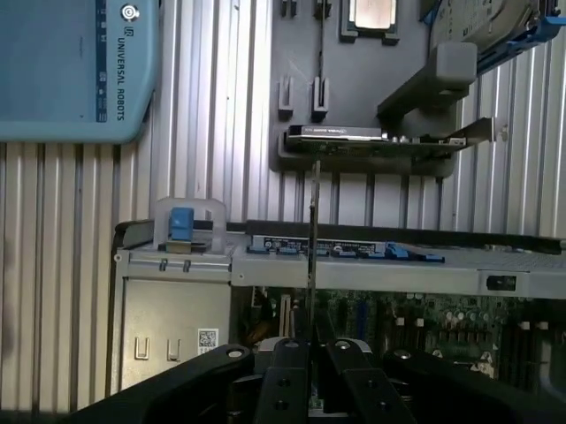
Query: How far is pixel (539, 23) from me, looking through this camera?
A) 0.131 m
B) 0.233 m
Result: B) 0.233 m
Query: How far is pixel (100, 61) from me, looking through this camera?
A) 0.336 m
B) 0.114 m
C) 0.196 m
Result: A) 0.336 m
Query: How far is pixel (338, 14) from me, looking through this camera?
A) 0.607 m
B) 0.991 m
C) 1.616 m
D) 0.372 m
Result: D) 0.372 m
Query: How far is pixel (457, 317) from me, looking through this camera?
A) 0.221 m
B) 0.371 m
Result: B) 0.371 m
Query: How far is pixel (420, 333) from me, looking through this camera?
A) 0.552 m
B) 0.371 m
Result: B) 0.371 m
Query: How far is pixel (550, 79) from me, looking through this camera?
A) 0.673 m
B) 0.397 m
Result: B) 0.397 m
